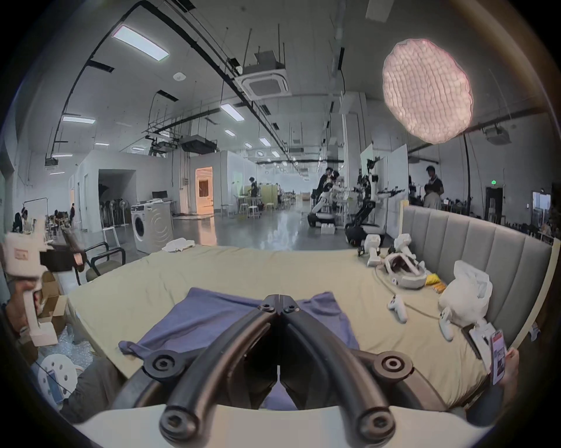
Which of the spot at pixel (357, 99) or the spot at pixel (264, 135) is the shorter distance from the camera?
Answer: The spot at pixel (357, 99).
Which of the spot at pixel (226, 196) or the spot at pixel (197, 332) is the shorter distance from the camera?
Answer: The spot at pixel (197, 332).
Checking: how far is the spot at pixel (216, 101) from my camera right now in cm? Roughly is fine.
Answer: 517 cm.
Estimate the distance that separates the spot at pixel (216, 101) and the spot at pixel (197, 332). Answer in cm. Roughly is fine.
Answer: 752 cm.
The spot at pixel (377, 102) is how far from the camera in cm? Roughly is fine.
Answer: 506 cm.
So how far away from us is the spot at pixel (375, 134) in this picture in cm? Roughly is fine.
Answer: 567 cm.
